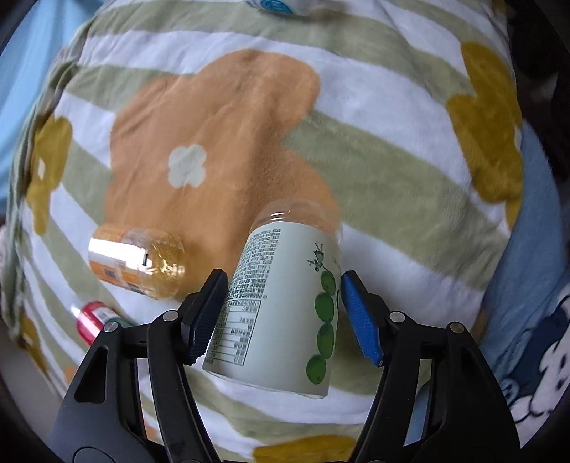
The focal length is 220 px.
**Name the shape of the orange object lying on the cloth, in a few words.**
Roughly cylindrical

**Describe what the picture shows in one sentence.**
A dark gripper holds a white container with green circles on it above a striped, flower-patterned cloth, with an orange cylindrical container and a smaller red one lying nearby.

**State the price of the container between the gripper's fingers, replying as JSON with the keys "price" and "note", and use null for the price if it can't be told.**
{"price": null, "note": "The price can't be told from the photo."}

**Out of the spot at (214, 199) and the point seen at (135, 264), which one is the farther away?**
spot at (214, 199)

